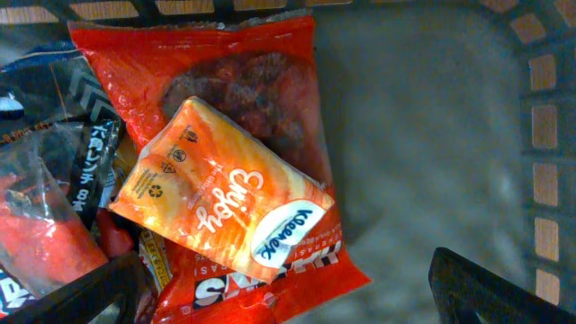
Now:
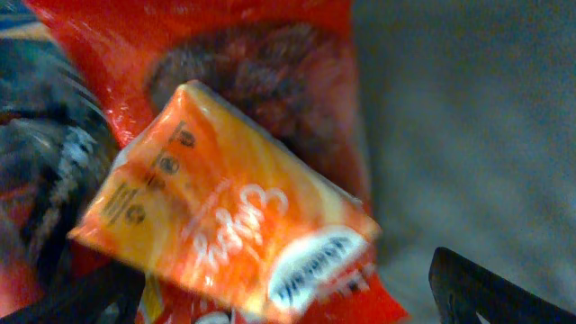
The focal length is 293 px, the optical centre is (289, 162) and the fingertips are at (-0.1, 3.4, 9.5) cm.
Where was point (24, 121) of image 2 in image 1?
[62, 125]
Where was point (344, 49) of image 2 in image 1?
[307, 70]
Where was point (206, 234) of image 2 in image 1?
[205, 207]
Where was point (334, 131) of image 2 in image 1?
[301, 132]
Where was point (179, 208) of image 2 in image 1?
[186, 187]
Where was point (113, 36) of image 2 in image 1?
[136, 66]
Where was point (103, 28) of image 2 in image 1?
[129, 60]
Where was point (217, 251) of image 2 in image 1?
[213, 219]
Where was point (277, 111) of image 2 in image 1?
[256, 118]
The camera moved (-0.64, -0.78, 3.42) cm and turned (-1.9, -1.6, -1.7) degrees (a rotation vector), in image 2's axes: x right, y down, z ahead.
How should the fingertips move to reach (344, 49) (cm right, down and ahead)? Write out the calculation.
In image 1: (307, 70)
Lens distortion: small
Corrected for the turn = (307, 70) rotated by (1.9, 1.6, 1.7) degrees = (318, 60)
Parallax in x = 318 - 344 = -26 px
Pixels from centre = 318 - 289 = 29 px
Depth = (focal length * move right - pixels from centre * move ahead) / parallax = (293 * (-0.64) - 29 * 3.42) / (-26) = (-187.52 - 99.18) / (-26) = -286.7 / (-26) = 11.0 cm
Right of the camera = (x - centre x) * depth / focal length = (344 - 289) * 11.0 / 293 = 2.1 cm
Down from the camera = (y - centre y) * depth / focal length = (49 - 162) * 11.0 / 293 = -4.2 cm
Offset = (right, down, depth) - fingertips = (2.1, -4.2, 11.0) - (-0.1, 3.4, 9.5) = (2.2, -7.6, 1.5) cm
Between the fingers? no
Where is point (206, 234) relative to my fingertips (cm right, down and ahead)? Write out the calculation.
In image 1: (205, 207)
Lens distortion: small
Corrected for the turn = (205, 207) rotated by (1.9, 1.6, 1.7) degrees = (213, 194)
Parallax in y = 194 - 234 = -40 px
Pixels from centre = 194 - 162 = 32 px
Depth = (focal length * move down - pixels from centre * move ahead) / parallax = (293 * (-0.78) - 32 * 3.42) / (-40) = (-228.54 - 109.44) / (-40) = -337.98 / (-40) = 8.4 cm
Right of the camera = (x - centre x) * depth / focal length = (206 - 289) * 8.4 / 293 = -2.4 cm
Down from the camera = (y - centre y) * depth / focal length = (234 - 162) * 8.4 / 293 = 2.1 cm
Offset = (right, down, depth) - fingertips = (-2.4, 2.1, 8.4) - (-0.1, 3.4, 9.5) = (-2.3, -1.3, -1.1) cm
Between the fingers? maybe
